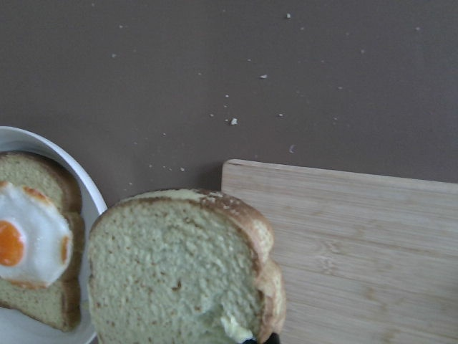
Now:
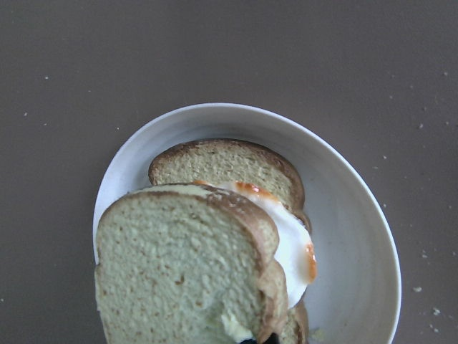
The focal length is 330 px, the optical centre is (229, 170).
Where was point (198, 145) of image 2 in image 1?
[7, 155]
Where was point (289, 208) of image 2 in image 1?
[60, 210]
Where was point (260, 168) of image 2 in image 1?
[45, 178]
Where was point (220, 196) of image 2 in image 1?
moved
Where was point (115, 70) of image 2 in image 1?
out of view
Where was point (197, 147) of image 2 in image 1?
[7, 157]
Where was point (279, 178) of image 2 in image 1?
[56, 188]
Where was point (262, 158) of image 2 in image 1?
[45, 171]
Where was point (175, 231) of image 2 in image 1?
moved
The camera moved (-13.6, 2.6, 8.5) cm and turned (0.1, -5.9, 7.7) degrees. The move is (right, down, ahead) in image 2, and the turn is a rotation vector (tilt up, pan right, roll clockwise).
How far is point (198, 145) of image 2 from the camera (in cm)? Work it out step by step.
Same point in image 1: (7, 155)
Lens distortion: small
Without the rotation = (7, 155) rotated by (-0.1, 5.9, -7.7) degrees = (53, 182)
Parallax in x = 53 - 198 = -145 px
Pixels from centre = 53 - 229 = -176 px
Depth = (focal length * move right - pixels from centre * move ahead) / parallax = (330 * (-13.6) - (-176) * 8.5) / (-145) = (-4488 - (-1496)) / (-145) = -2992 / (-145) = 20.6 cm
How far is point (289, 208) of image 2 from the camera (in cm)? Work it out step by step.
Same point in image 1: (60, 210)
Lens distortion: small
Without the rotation = (60, 210) rotated by (-0.1, 5.9, -7.7) degrees = (107, 228)
Parallax in x = 107 - 289 = -182 px
Pixels from centre = 107 - 229 = -122 px
Depth = (focal length * move right - pixels from centre * move ahead) / parallax = (330 * (-13.6) - (-122) * 8.5) / (-182) = (-4488 - (-1037)) / (-182) = -3451 / (-182) = 19.0 cm
